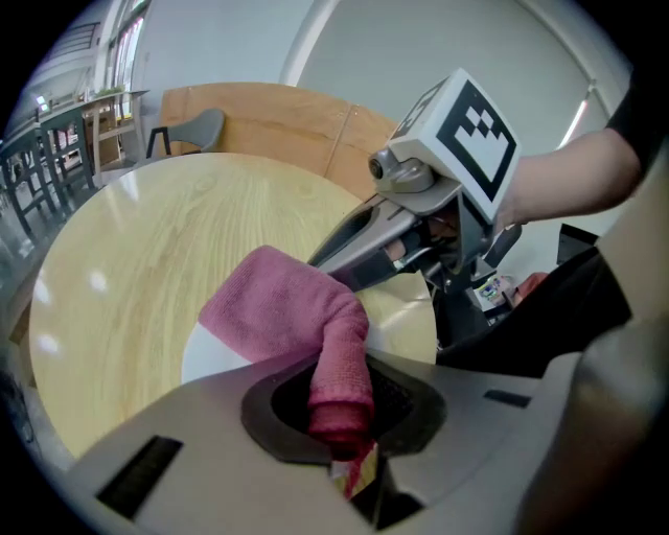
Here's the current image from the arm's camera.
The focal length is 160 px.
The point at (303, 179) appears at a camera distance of 14.2 inches.
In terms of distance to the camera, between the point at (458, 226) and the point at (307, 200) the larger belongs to the point at (307, 200).
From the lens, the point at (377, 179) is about 4.8 inches away.
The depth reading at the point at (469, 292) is 19.5 inches.
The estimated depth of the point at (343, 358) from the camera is 3.0 inches.
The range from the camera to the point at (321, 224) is 10.0 inches.
